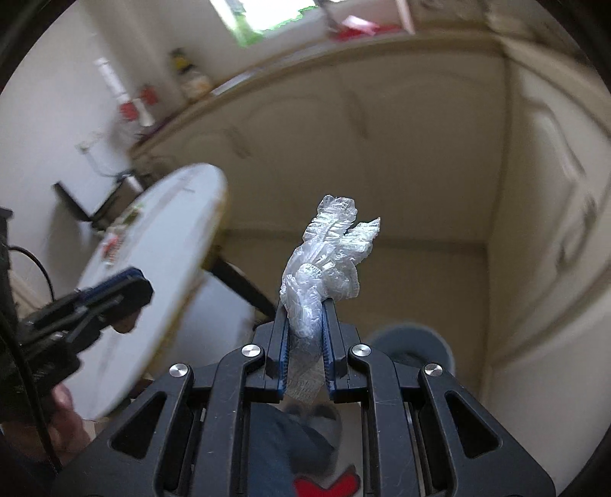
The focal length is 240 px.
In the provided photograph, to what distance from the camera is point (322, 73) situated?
0.49m

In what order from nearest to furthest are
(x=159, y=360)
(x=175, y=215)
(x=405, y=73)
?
(x=159, y=360) < (x=175, y=215) < (x=405, y=73)

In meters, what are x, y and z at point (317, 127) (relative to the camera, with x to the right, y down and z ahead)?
(0.051, -0.360, 0.641)

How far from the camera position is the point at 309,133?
2.202 ft

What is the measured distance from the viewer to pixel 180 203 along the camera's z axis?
0.37 m

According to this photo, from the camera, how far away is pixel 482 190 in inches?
22.22

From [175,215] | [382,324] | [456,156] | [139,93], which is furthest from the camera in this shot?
[139,93]

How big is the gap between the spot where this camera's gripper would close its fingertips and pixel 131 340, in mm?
223

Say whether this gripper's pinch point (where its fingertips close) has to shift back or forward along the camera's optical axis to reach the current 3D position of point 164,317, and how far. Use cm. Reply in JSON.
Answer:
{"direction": "forward", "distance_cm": 7.5}

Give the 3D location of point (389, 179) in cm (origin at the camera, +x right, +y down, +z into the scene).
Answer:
(28.6, -21.8, 70.4)

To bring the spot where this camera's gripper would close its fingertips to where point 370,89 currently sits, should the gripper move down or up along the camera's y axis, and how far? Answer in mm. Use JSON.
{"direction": "up", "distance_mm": 436}

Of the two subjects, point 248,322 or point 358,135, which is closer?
point 248,322

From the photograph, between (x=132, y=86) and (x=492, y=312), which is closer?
(x=492, y=312)

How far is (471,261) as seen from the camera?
0.78 meters

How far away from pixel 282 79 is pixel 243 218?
81.7 cm

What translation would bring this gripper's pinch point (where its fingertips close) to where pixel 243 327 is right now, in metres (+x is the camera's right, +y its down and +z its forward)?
(-0.123, 0.134, 0.345)

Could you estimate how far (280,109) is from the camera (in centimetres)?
62.5

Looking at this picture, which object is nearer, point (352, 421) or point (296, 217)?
point (352, 421)

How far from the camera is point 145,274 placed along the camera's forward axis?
27.6cm

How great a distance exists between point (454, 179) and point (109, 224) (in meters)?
1.46

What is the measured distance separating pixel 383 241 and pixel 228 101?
0.81m

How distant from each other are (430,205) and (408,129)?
11.73 inches

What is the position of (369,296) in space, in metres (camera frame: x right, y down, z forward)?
(0.274, 0.196, 0.899)

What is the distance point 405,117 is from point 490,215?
45.7 centimetres

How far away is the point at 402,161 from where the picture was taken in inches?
24.74

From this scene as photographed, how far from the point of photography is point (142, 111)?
1.00m

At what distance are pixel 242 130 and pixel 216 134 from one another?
132 millimetres
